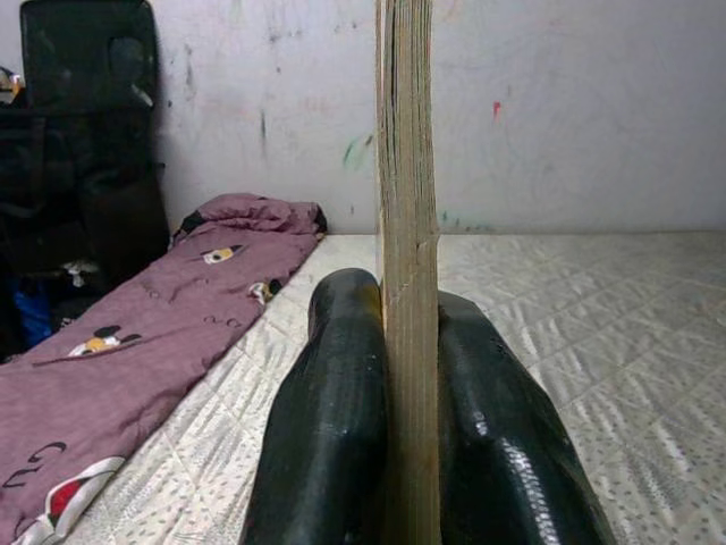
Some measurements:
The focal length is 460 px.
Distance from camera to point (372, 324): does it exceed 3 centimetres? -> yes
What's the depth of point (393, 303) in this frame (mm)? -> Around 71 millimetres.
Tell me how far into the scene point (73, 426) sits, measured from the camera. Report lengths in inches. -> Roughly 27.8 inches from the viewpoint.
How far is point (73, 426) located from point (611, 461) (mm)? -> Best guess: 785 millimetres.
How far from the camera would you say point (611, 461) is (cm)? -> 60.4 centimetres from the camera.
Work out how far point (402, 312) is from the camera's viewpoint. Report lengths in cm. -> I'd estimate 7.0 centimetres.
